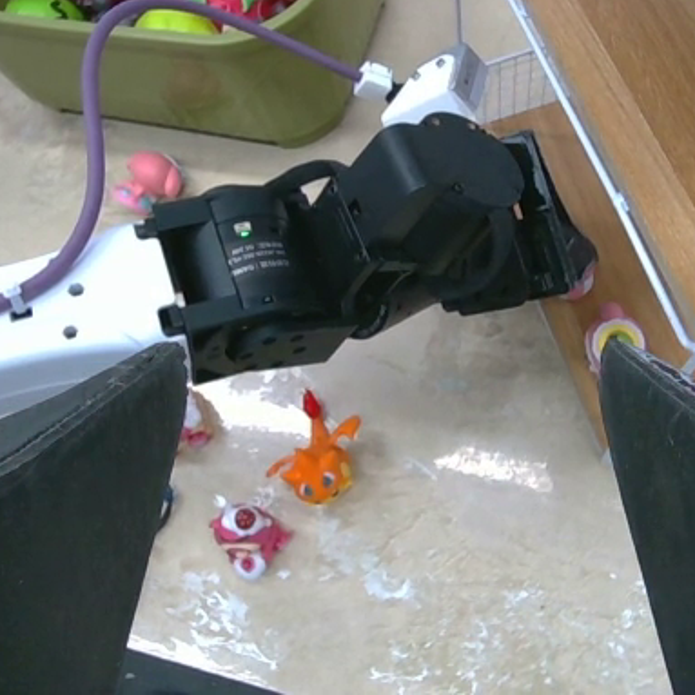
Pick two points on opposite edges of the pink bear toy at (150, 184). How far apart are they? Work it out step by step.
True size ≈ 5.7 cm
Edges: (136, 213), (165, 156)
Size in pixels = sqrt((165 - 136)^2 + (213 - 156)^2) = 64 px
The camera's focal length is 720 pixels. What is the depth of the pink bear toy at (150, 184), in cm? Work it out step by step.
Depth = focal length * true size / size in pixels = 720 * 5.7 / 64 = 64.1 cm
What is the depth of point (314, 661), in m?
0.473
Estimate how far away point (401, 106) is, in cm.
42.0
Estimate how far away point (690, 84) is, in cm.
32.1
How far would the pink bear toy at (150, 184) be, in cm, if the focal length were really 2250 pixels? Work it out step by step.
Depth = focal length * true size / size in pixels = 2250 * 5.7 / 64 = 200.4 cm
